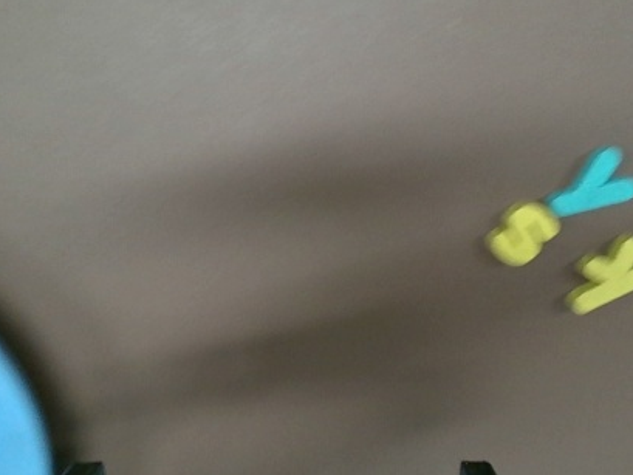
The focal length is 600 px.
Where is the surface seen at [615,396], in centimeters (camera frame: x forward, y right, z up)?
(26.9, 13.6, -7.3)

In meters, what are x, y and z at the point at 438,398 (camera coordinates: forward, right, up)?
(0.266, 0.055, -0.072)

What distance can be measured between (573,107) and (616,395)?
13.2 centimetres

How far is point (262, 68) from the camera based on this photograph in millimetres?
230

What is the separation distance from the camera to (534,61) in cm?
23.2

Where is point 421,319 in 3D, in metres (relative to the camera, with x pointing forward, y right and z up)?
(0.257, 0.045, -0.035)

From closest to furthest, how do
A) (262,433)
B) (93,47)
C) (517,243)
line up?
(93,47) < (517,243) < (262,433)

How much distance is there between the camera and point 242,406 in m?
0.26

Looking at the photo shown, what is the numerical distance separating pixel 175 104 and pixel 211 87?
1.5 centimetres

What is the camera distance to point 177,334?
10.02 inches

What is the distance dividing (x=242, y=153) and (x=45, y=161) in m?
0.08

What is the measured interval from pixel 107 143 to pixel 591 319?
216mm

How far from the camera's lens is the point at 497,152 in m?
0.24

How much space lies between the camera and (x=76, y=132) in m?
0.23

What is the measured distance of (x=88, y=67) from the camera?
22.8cm

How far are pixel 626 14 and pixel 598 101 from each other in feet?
0.11

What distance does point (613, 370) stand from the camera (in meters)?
0.27

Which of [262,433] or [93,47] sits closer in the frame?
[93,47]

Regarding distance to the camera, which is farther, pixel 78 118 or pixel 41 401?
pixel 41 401

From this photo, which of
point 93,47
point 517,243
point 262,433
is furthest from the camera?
point 262,433

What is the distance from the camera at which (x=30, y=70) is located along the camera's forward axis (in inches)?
8.95

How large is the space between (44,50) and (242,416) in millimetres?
170

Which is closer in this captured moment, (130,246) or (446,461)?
(130,246)
